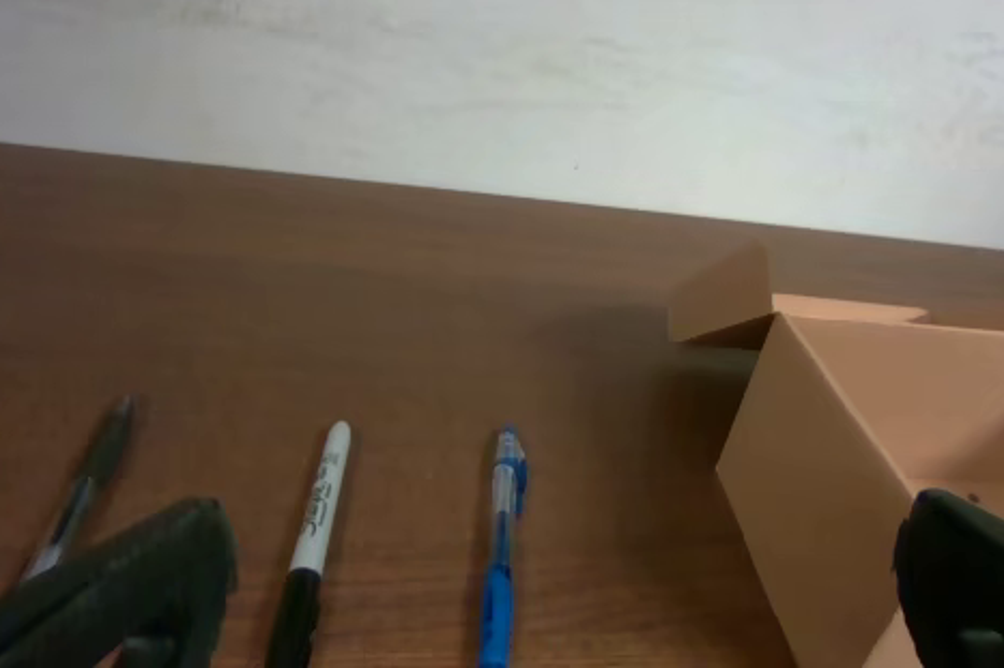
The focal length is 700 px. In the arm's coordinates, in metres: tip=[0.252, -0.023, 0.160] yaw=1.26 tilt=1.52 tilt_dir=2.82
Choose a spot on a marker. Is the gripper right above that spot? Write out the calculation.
Marker: at (314, 527)
Spot straight below the gripper: below the image
Error right in the image ~ -0.074 m
Error up in the image ~ 0.130 m
Image right, in the arm's axes = (cos(yaw), sin(yaw)) = (cos(1.26), sin(1.26)) = (0.306, 0.952)
Image up, in the arm's axes = (-sin(yaw), cos(yaw)) = (-0.952, 0.306)
Move = error right * image right + error up * image up = -0.074 * (0.306, 0.952) + 0.130 * (-0.952, 0.306) = (-0.146, -0.031) m
Goal = tip + move = (0.252, -0.023) + (-0.146, -0.031) = (0.106, -0.054) m
Distance to move = sqrt((-0.146)**2 + (-0.031)**2) = 0.149 m
Lined up (within 0.02 m)? 0.149 >= 0.02, so no
